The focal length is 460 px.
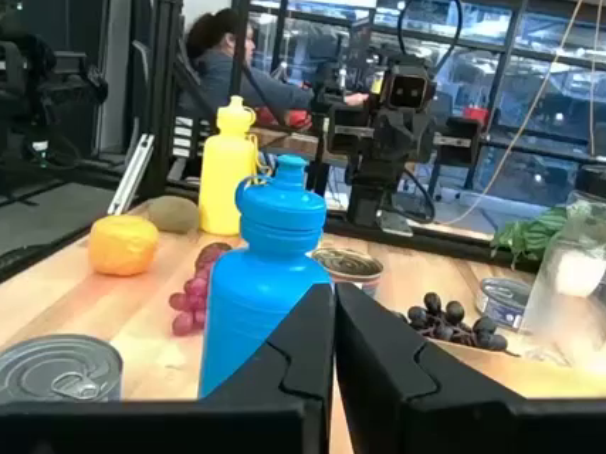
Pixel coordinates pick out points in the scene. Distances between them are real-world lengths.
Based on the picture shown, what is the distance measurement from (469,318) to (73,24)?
3.720 metres

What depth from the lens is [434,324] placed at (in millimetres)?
457

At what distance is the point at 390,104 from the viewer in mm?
594

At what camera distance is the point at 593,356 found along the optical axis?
1.449ft

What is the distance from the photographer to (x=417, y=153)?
565 millimetres

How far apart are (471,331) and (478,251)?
1.092 feet

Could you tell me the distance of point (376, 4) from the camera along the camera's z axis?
4.142m

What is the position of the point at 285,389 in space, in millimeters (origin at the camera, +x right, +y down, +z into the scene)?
(-2, 21, 61)

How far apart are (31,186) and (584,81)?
490.0 cm

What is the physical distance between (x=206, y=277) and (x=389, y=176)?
0.383 meters

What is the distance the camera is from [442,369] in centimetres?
6.6

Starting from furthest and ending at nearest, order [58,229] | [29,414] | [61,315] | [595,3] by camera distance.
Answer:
1. [595,3]
2. [58,229]
3. [61,315]
4. [29,414]

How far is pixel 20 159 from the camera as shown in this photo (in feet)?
2.647

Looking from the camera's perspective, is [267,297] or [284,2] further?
[284,2]

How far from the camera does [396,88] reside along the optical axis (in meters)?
0.588

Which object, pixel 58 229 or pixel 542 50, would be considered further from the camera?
pixel 542 50

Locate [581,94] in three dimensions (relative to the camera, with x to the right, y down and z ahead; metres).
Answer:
(2.669, -1.273, 4.428)

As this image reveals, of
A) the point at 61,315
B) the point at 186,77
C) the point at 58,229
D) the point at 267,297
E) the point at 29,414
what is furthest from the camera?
the point at 58,229

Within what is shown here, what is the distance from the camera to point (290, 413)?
0.034 m

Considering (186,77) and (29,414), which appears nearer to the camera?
(29,414)

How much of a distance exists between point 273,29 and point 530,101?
8.437 feet

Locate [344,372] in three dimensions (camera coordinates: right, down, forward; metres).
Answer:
(0.008, 0.029, 0.092)

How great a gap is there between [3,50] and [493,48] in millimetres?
4642
